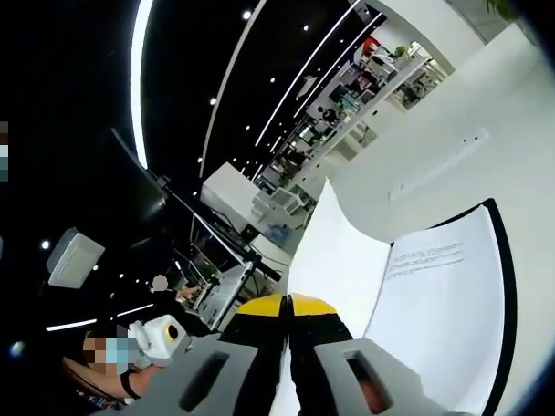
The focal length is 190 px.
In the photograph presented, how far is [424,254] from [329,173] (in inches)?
99.30

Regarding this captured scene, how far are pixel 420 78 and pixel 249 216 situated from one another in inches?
192.89

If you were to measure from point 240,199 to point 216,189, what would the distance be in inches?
25.58

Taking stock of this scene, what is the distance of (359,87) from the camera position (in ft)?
11.00

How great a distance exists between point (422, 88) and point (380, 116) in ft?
7.31

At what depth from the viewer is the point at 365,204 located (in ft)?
1.70

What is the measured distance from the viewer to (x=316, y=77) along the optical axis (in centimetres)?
526.5

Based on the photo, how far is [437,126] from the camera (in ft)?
1.24

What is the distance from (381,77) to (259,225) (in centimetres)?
447.8

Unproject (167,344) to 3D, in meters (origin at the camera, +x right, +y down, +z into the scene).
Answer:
(-0.151, 0.183, 0.180)

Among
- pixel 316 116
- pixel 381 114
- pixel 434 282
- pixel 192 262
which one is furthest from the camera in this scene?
pixel 316 116

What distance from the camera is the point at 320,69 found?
5.15 m

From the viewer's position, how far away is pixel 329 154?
105.12 inches

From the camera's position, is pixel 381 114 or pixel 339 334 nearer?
pixel 339 334

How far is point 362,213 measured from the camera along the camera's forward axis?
500 mm

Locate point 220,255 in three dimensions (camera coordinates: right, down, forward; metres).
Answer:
(-0.219, 0.182, 0.701)

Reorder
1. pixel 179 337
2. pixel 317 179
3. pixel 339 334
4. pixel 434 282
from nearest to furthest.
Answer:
pixel 339 334 → pixel 434 282 → pixel 179 337 → pixel 317 179

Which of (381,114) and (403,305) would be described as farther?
(381,114)

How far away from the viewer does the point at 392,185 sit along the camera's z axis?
44.9 cm

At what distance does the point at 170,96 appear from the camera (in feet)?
6.88

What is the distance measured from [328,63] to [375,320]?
23.349 feet

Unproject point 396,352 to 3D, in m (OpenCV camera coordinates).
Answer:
(0.133, 0.163, 0.139)
